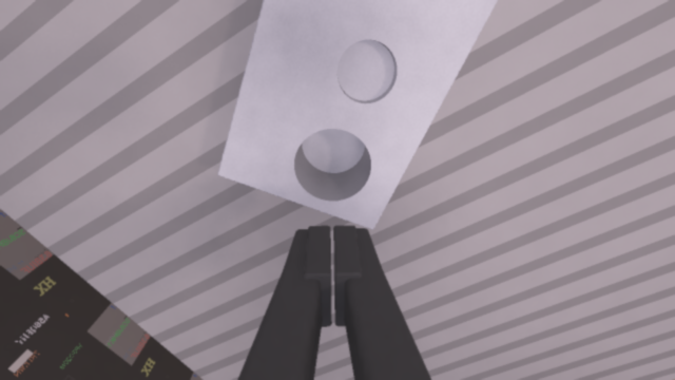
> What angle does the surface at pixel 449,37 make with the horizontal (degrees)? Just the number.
0
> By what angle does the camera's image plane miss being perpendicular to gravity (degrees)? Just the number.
26
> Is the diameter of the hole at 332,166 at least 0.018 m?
Yep
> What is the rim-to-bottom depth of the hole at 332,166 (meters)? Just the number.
0.036
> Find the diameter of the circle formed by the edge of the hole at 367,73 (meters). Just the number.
0.025
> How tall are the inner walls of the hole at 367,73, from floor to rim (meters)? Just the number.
0.007
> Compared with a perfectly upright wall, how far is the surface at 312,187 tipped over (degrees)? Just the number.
0
